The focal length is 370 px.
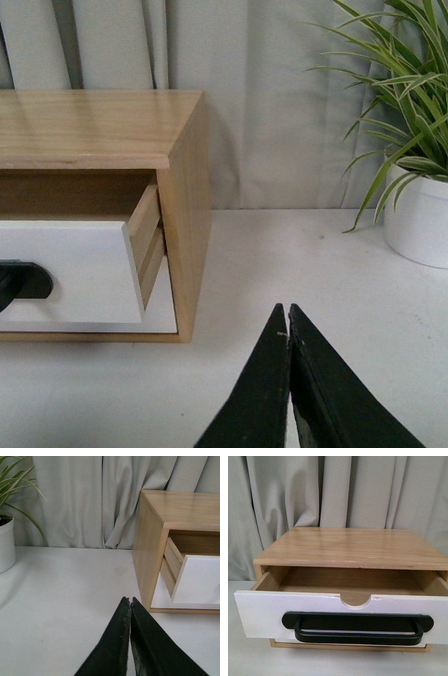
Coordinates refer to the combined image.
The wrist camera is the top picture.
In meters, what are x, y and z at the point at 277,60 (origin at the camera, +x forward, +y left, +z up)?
(0.521, -0.076, 0.231)

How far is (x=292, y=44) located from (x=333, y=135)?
0.15 meters

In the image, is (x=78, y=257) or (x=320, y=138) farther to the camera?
(x=320, y=138)

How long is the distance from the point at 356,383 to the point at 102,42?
54.7cm

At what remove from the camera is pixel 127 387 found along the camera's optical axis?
35.3 cm

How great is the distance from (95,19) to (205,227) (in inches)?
12.04

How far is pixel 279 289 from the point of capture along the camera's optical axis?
46.9 cm

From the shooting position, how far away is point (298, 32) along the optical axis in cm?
50.3

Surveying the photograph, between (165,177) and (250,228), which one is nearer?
(165,177)

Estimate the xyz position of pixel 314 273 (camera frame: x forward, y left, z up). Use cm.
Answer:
(49.5, -12.3, -6.6)

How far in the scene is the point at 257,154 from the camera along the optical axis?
23.38 inches

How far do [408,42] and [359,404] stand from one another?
547mm

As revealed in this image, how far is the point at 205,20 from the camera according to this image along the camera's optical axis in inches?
19.27

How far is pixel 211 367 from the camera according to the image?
368 millimetres

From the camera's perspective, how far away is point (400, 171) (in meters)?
0.46

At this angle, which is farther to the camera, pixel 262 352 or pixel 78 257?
pixel 78 257

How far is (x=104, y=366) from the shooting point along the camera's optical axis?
375 millimetres
